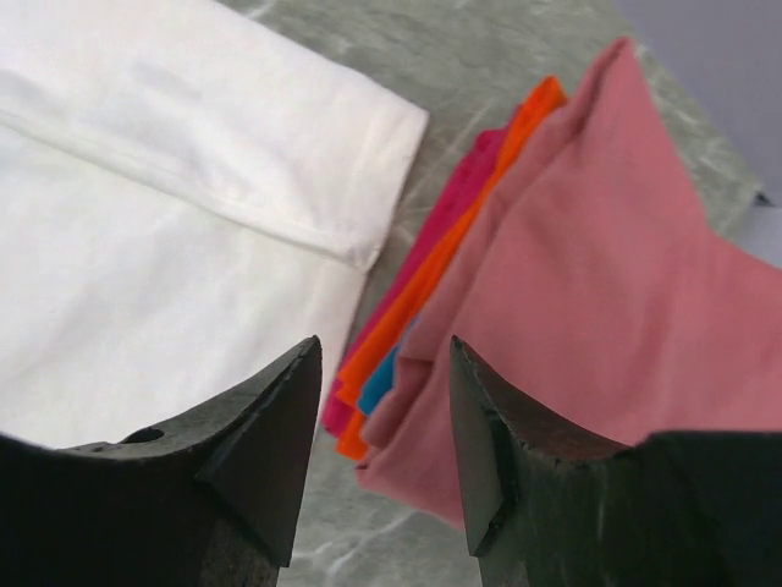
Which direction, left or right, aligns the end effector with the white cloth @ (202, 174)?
Left.
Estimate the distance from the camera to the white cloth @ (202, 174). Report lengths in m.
0.218 m.
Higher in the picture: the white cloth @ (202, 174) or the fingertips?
The white cloth @ (202, 174).
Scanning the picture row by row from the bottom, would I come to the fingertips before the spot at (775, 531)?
No.
